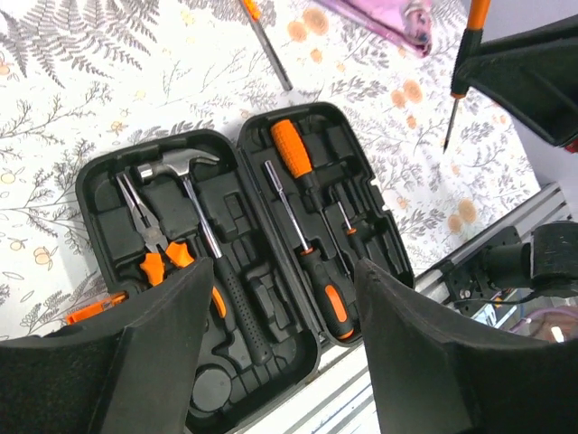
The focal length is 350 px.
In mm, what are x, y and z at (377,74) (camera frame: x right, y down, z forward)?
(125, -213, 505)

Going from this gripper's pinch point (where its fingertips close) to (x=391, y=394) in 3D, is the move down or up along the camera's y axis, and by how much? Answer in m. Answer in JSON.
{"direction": "down", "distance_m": 0.030}

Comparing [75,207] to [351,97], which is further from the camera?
[351,97]

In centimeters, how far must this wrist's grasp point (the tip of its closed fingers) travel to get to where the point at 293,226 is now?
21.3

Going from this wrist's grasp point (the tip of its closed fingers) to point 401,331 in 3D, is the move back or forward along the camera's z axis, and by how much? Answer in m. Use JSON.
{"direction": "back", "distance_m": 0.059}

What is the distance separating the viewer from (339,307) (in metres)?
0.353

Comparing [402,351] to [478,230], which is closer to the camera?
[402,351]

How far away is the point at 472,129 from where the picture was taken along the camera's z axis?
59.4 centimetres

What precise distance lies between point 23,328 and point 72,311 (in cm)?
3.3

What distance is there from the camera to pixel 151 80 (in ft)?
1.134

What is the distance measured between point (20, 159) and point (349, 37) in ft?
1.394

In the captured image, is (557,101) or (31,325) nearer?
(557,101)

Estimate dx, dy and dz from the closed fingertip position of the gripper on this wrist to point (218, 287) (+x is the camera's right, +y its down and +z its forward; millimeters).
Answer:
(-61, 39, 159)

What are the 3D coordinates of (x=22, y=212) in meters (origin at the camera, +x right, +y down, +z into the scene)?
(-0.213, -0.007, 0.274)

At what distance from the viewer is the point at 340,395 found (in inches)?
14.76

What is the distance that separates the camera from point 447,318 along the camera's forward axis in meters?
0.084

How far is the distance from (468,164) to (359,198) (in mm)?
267

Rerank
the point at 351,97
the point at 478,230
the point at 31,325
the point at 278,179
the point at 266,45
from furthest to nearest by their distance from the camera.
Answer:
the point at 478,230 > the point at 351,97 > the point at 266,45 > the point at 278,179 > the point at 31,325

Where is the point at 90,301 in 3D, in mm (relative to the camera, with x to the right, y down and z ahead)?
(-164, 65, 285)

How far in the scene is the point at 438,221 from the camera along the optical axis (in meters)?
0.504

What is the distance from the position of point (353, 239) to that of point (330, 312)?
8.8 centimetres

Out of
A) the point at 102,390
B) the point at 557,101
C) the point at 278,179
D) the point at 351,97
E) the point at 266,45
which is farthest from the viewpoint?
the point at 351,97

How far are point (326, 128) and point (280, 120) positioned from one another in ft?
0.198

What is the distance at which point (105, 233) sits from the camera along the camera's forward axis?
0.274 meters

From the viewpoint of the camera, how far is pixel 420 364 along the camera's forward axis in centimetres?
7.7

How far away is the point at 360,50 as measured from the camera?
1.637 feet

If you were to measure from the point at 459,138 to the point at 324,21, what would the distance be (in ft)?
0.931
